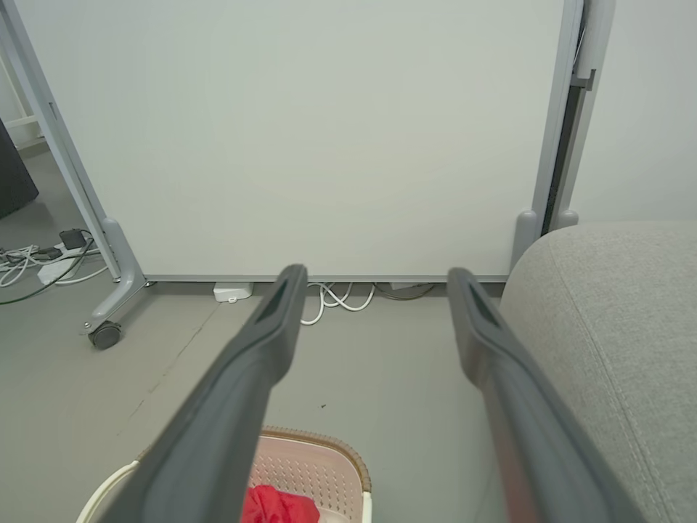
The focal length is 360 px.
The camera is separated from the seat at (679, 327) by 9.8 inches.
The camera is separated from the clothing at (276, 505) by 16.6 inches.
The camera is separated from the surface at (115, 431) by 25.8 inches.
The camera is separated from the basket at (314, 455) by 17.4 inches.
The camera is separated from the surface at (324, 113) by 25.9 inches.
